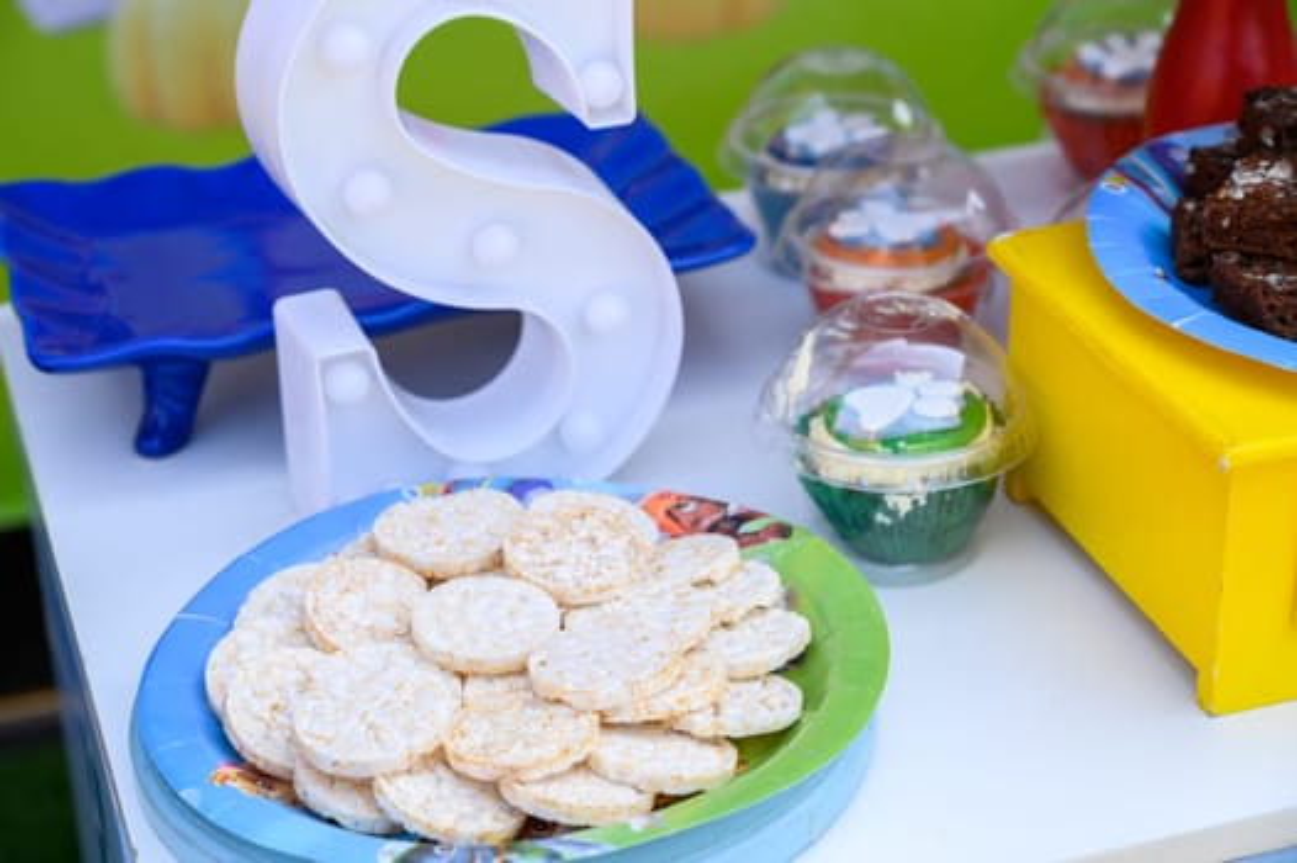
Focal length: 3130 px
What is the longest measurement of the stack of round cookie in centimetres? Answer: 17.8 cm
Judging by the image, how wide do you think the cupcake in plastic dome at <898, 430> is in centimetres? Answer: 7.8 cm
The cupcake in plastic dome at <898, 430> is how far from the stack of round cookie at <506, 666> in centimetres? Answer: 16.6 cm
